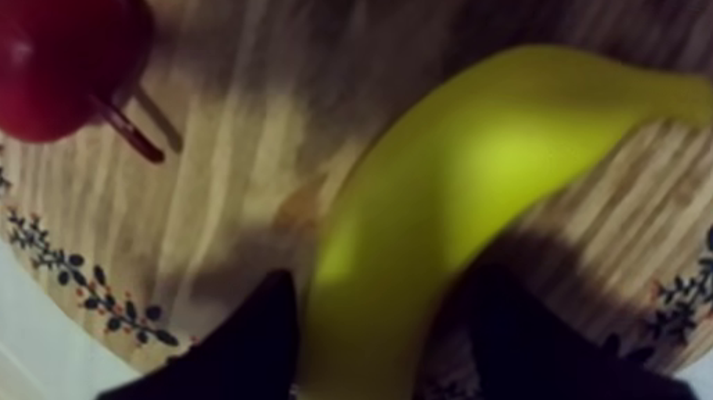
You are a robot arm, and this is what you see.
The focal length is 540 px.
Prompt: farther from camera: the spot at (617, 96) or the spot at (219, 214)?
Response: The spot at (219, 214).

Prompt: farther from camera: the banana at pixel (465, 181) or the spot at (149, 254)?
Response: The spot at (149, 254).

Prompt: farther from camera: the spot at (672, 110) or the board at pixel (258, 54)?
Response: The board at pixel (258, 54).

